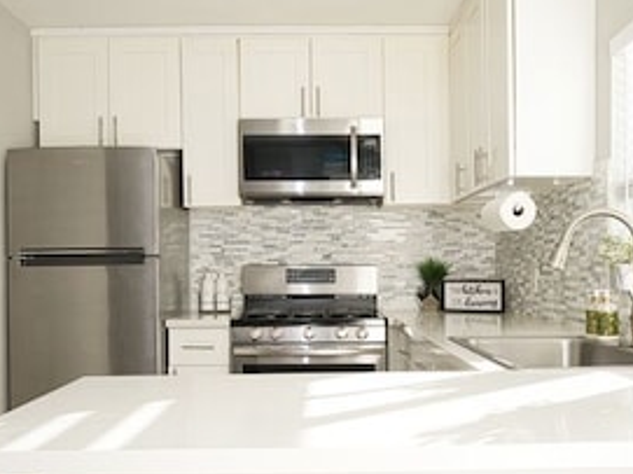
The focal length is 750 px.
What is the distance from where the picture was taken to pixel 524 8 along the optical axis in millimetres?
2820

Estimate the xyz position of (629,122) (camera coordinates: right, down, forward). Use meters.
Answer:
(1.06, -0.38, 2.59)

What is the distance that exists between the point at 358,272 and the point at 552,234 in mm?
1190

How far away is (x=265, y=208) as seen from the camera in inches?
165

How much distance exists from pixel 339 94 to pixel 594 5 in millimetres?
1431

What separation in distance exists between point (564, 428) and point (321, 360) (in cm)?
247

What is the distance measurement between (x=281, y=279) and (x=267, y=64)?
1.14m

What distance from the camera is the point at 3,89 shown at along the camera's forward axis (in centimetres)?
358

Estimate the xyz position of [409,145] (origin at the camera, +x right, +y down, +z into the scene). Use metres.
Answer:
(0.48, -0.46, 3.93)

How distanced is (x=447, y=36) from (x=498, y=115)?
1.14 metres

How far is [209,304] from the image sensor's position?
4008mm

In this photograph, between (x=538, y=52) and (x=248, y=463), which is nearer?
(x=248, y=463)

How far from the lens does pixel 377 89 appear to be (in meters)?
3.93

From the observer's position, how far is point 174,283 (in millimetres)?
3721

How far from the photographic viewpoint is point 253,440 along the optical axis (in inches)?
37.6

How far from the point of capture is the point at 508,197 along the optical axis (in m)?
2.45

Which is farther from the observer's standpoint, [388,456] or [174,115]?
[174,115]

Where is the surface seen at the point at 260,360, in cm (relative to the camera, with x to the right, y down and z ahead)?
(-26, 58, 345)

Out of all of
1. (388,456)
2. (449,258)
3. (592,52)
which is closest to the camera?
(388,456)

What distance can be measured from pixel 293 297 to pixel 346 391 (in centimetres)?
283

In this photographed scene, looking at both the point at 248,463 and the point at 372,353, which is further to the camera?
the point at 372,353

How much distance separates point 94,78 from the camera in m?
3.90

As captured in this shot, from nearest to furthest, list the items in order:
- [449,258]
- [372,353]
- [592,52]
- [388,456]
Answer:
1. [388,456]
2. [592,52]
3. [372,353]
4. [449,258]
